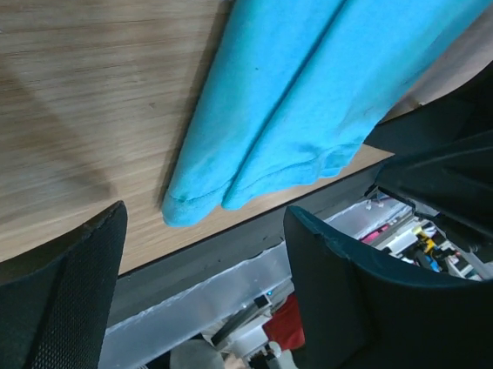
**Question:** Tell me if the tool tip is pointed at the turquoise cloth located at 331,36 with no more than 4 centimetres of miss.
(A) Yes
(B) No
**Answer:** (B)

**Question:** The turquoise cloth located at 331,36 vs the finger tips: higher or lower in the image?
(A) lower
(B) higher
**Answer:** (B)

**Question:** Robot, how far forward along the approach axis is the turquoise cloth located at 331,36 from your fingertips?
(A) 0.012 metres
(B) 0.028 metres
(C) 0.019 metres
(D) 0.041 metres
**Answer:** (D)

